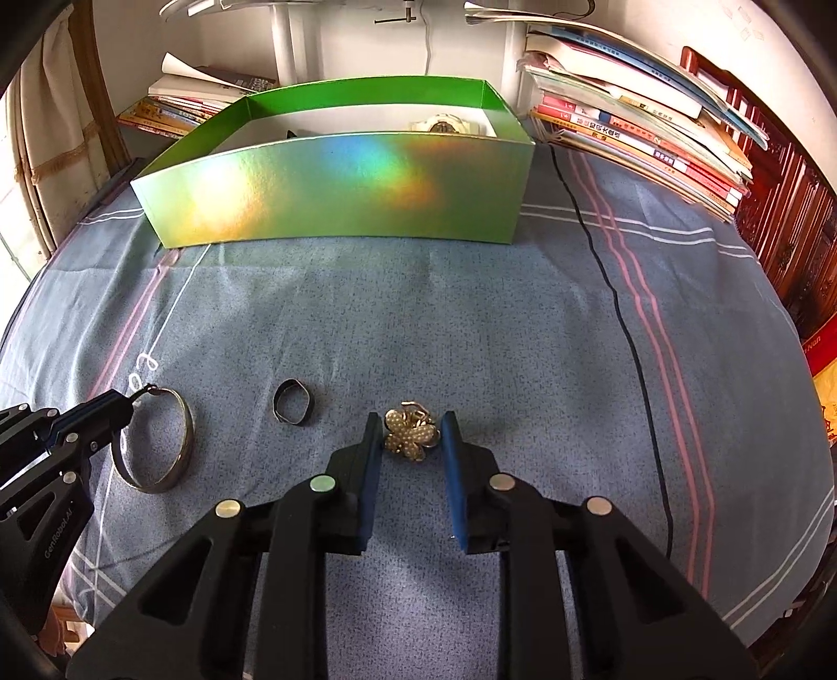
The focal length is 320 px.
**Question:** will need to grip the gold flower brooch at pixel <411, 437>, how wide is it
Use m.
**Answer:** 0.022 m.

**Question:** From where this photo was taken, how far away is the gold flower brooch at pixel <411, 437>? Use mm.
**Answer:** 118 mm.

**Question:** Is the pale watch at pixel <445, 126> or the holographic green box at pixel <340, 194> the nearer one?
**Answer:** The holographic green box.

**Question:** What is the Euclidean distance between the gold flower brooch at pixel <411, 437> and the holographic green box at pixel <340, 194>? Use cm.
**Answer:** 13.9 cm.

